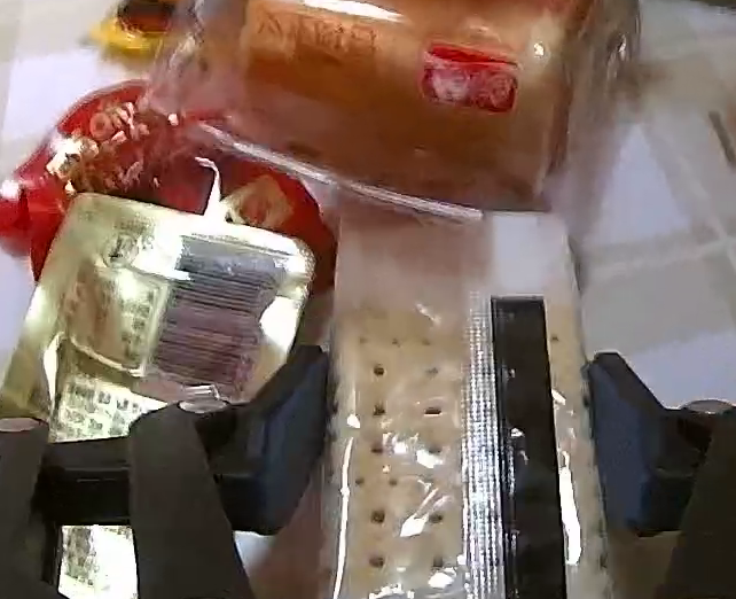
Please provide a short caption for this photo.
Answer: Gripper positioned around packaged crackers among other packaged foods
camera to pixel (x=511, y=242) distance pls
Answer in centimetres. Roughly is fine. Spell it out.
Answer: Sixteen centimetres
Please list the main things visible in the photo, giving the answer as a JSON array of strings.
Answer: ["pale crackers in clear packaging", "gold foil packet with a barcode", "red packet", "brown bread-like item in clear packaging", "small yellow and red object", "gripper jaws", "light tiled surface"]
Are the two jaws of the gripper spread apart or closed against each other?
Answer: The two jaws of the gripper are spread apart.
